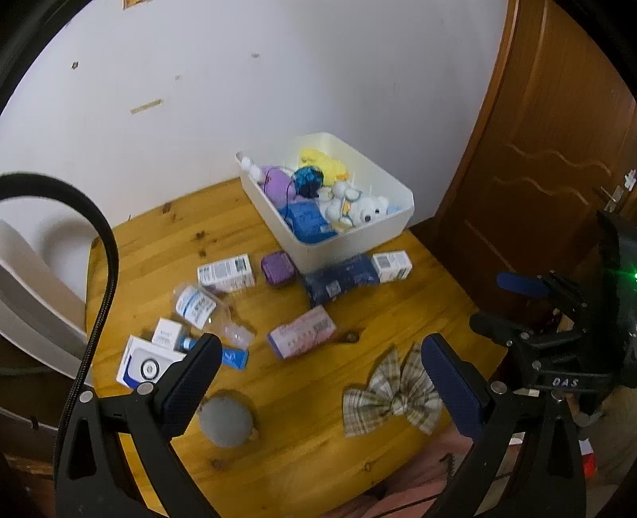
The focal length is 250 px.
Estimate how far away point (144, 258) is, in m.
0.364
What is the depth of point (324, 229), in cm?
39.2
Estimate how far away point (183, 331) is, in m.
0.289
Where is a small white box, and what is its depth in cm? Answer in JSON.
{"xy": [394, 265], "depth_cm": 37.6}
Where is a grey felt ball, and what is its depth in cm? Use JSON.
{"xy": [226, 423], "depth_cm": 22.7}
